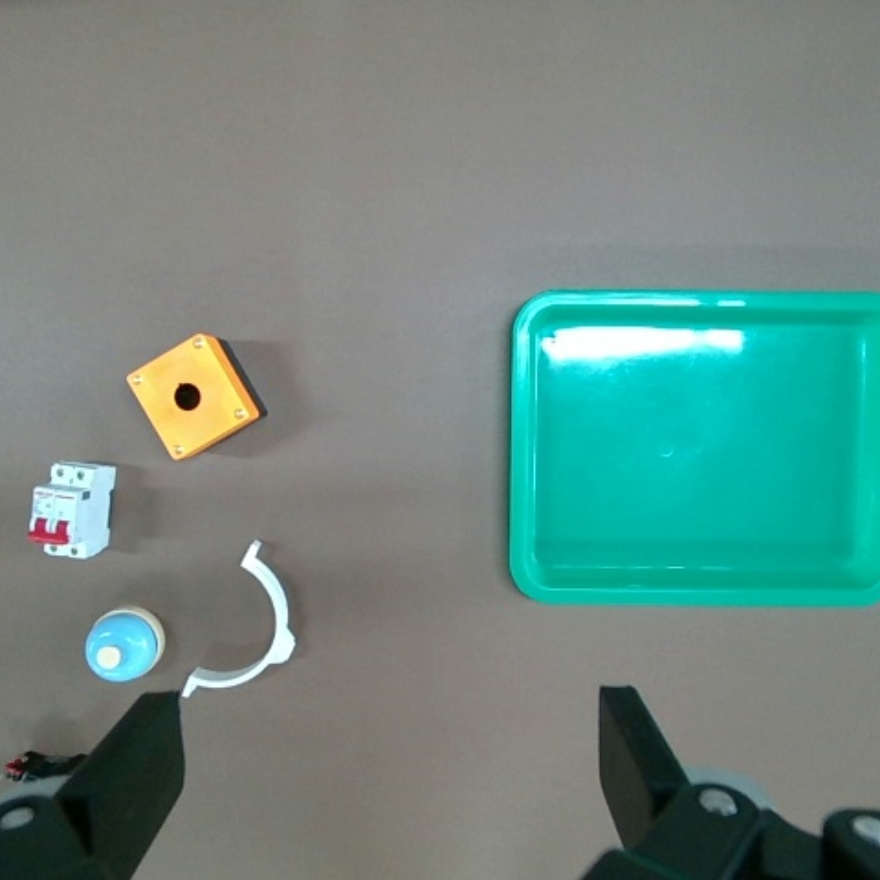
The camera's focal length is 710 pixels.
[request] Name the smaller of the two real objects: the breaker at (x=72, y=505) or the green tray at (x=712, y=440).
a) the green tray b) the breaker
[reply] b
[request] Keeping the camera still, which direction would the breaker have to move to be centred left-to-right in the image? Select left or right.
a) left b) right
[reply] b
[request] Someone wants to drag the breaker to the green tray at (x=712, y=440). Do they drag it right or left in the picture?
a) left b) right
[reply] b
